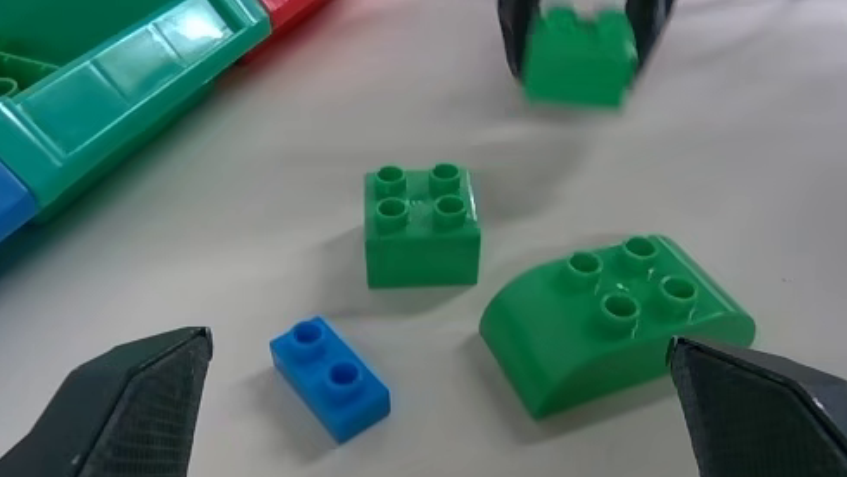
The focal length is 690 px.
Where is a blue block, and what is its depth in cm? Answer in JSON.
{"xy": [331, 379], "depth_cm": 15.7}
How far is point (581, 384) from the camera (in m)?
0.157
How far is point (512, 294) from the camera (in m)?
0.171
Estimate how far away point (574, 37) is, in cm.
20.6
